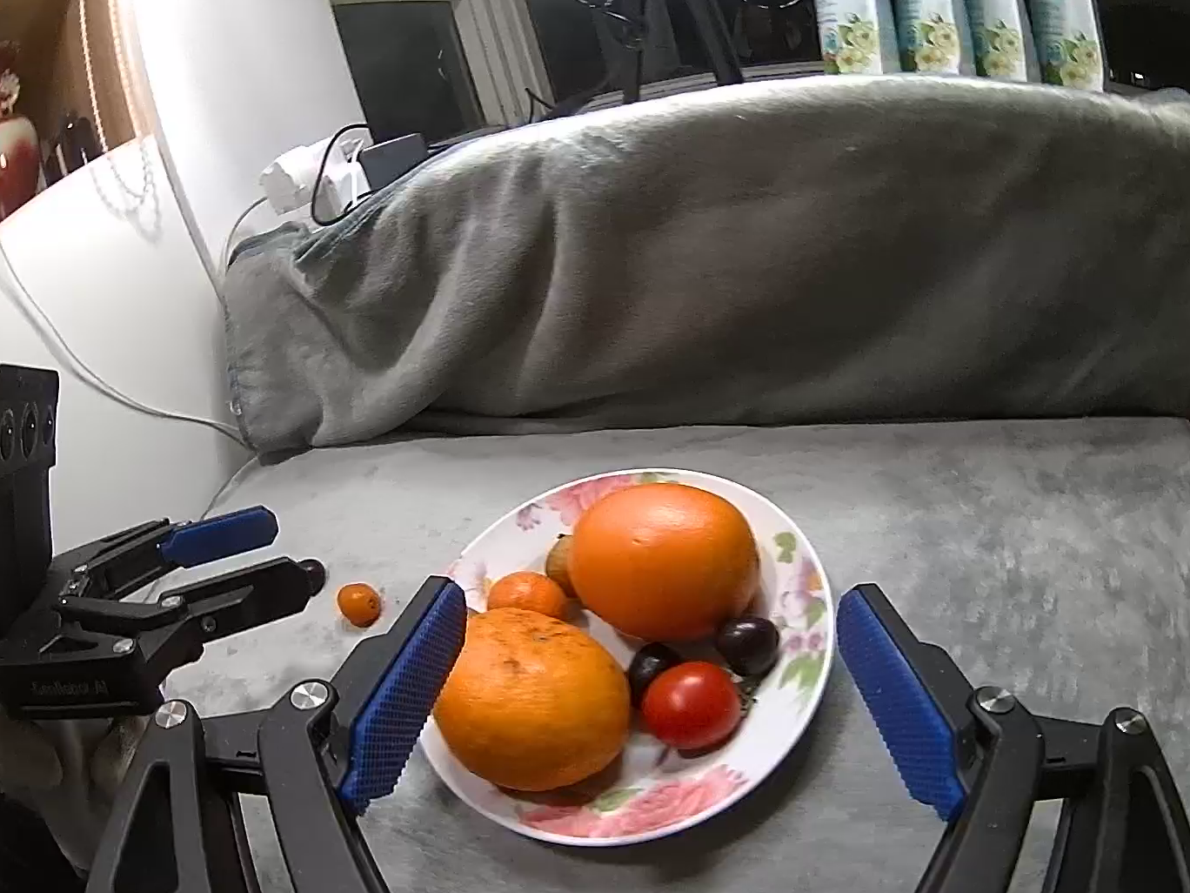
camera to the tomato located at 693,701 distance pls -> Around 0.16 m.
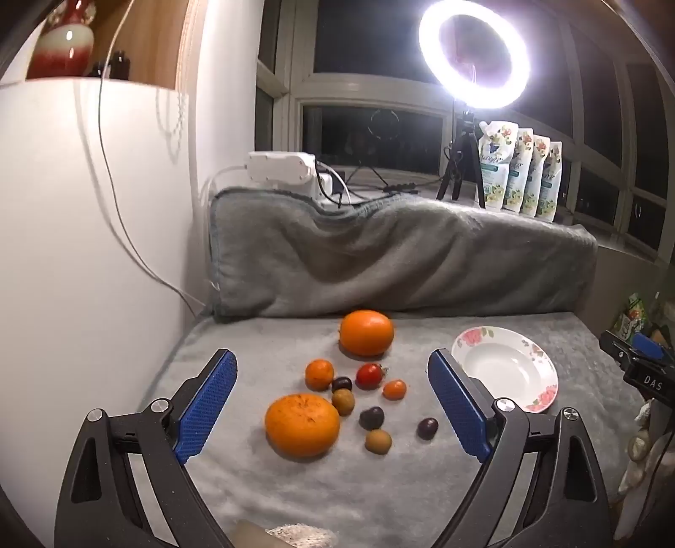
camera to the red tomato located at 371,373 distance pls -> Around 0.30 m.
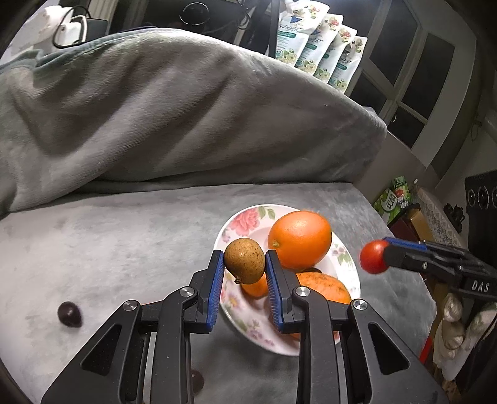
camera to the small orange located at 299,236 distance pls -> Around 0.18 m.
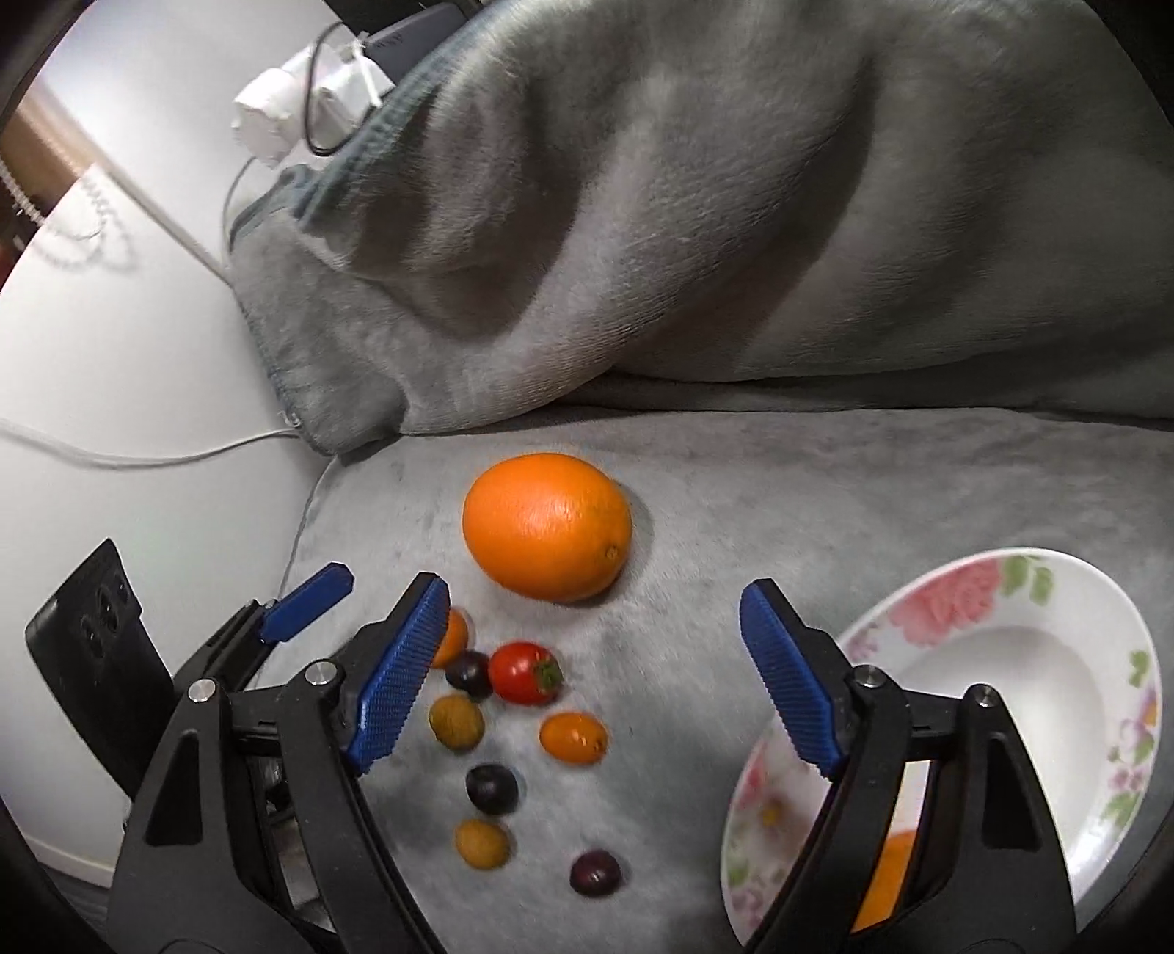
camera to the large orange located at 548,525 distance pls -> Around 0.17 m.
